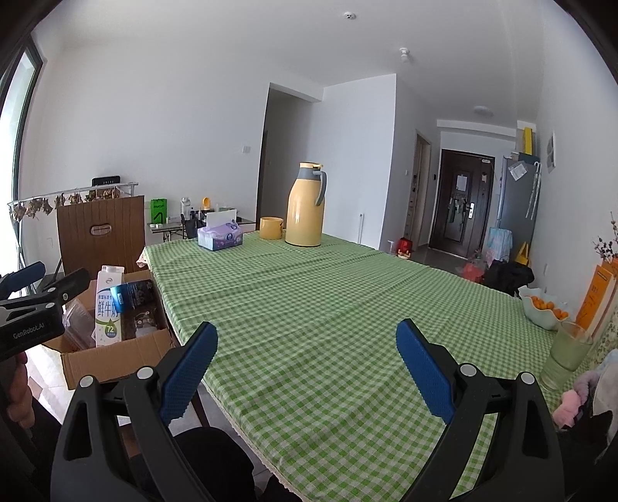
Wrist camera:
1. Say how far the spot at pixel [319, 101] is from the spot at pixel [227, 81]. Give it in feet. Answer in a sentence.
Taking depth into account, the spot at pixel [319, 101] and the spot at pixel [227, 81] are 5.6 ft apart.
2. Is the spot at pixel [319, 101] less than 20 ft away from where the picture was taken? Answer yes or no.
yes
3. If I'm looking through this camera, how far away is the spot at pixel [159, 145]? Give it in feet. Answer in a sentence.
The z-distance from the camera to the spot at pixel [159, 145] is 6.7 ft.
4. Could you estimate how far the spot at pixel [242, 144] is from the camera? Give it in feet. Answer in a sentence.
The spot at pixel [242, 144] lies at roughly 9.2 ft from the camera.
